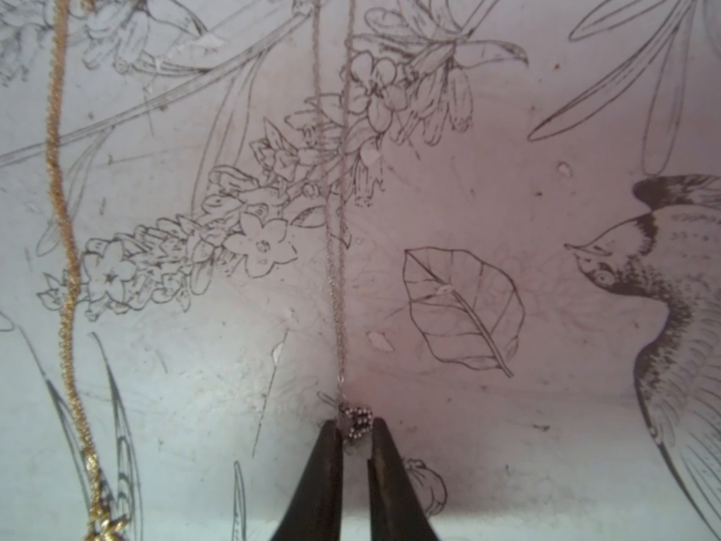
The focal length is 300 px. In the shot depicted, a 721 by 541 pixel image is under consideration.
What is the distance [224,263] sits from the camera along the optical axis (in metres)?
0.098

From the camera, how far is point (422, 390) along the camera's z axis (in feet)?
0.332

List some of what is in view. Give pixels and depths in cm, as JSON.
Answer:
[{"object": "tabletop", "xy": [584, 328], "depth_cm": 9.9}, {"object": "silver pendant", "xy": [352, 415], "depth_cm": 10.2}]

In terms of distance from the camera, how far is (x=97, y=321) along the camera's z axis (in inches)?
3.94

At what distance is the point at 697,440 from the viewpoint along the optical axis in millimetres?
102

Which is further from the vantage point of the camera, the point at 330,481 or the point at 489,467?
the point at 489,467

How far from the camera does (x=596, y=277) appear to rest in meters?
0.098

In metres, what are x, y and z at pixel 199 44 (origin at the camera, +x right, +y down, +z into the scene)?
(-0.050, -0.066, 0.093)

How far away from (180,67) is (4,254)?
0.272 feet

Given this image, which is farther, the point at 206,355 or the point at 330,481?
the point at 206,355

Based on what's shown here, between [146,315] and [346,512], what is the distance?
0.092 m

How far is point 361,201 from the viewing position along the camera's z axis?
0.316ft

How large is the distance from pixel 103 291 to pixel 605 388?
0.167m

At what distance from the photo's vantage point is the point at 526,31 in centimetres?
9.2

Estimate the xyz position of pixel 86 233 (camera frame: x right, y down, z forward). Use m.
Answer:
(-0.090, -0.011, 0.098)

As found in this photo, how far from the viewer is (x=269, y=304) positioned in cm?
9.9

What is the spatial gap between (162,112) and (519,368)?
0.451 ft
